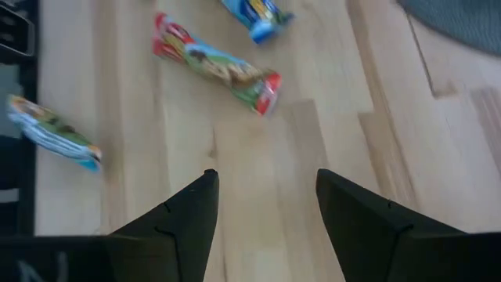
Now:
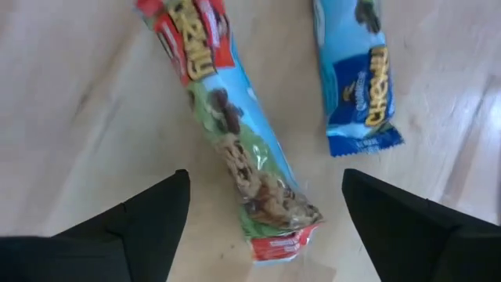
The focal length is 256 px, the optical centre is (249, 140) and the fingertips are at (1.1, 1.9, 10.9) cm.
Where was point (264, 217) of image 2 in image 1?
[242, 85]
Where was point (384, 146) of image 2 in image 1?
[283, 23]
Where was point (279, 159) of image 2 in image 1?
[232, 58]
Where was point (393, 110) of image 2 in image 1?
[272, 6]
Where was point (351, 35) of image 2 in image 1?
out of view
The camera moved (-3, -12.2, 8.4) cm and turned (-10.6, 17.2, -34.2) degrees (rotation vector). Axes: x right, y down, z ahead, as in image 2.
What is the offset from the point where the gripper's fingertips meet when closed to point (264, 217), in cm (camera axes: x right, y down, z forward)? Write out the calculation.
In image 1: (242, 85)
Lens distortion: small
Without the rotation = (242, 85) rotated by (10.6, -17.2, 34.2) degrees = (215, 15)
Disparity in y = 15 - 217 = -202 px
Pixels from centre = 15 - 140 = -125 px
Depth = (focal length · move down - pixels from centre · move ahead) / disparity = (256 · (-12.2) - (-125) · 8.4) / (-202) = (-3123.2 - (-1050)) / (-202) = -2073.2 / (-202) = 10.3 cm
Right of the camera = (x - centre x) · depth / focal length = (264 - 249) · 10.3 / 256 = 0.6 cm
Down from the camera = (y - centre y) · depth / focal length = (217 - 140) · 10.3 / 256 = 3.1 cm
From the fingertips = (right, down, depth) - fingertips = (0.6, 3.1, 10.3) - (1.1, 1.9, 10.9) = (-0.5, 1.2, -0.6) cm
Between the fingers? yes
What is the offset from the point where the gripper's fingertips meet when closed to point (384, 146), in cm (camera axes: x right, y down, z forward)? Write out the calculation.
In image 1: (283, 23)
Lens distortion: small
Without the rotation = (283, 23) rotated by (10.6, -17.2, 34.2) degrees = (288, -11)
Disparity in y = -11 - 146 = -157 px
Pixels from centre = -11 - 140 = -151 px
Depth = (focal length · move down - pixels from centre · move ahead) / disparity = (256 · (-12.2) - (-151) · 8.4) / (-157) = (-3123.2 - (-1268.4)) / (-157) = -1854.8 / (-157) = 11.8 cm
Right of the camera = (x - centre x) · depth / focal length = (384 - 249) · 11.8 / 256 = 6.2 cm
Down from the camera = (y - centre y) · depth / focal length = (146 - 140) · 11.8 / 256 = 0.3 cm
From the fingertips = (right, down, depth) - fingertips = (6.2, 0.3, 11.8) - (1.1, 1.9, 10.9) = (5.1, -1.6, 0.9) cm
Between the fingers? no
